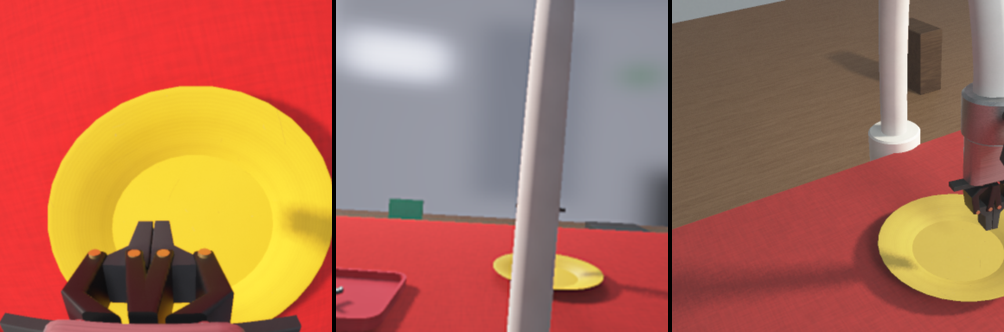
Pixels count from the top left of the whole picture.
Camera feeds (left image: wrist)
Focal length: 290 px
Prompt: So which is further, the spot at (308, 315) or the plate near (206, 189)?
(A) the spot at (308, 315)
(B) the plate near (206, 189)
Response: A

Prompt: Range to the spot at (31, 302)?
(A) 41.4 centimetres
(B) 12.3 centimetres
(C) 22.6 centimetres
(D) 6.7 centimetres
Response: C

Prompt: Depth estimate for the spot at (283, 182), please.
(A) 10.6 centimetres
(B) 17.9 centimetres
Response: B

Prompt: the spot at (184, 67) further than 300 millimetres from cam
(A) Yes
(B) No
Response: B

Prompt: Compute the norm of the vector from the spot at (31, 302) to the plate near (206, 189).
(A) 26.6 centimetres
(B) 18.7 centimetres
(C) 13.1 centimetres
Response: B

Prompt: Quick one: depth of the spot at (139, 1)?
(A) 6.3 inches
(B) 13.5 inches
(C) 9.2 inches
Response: A

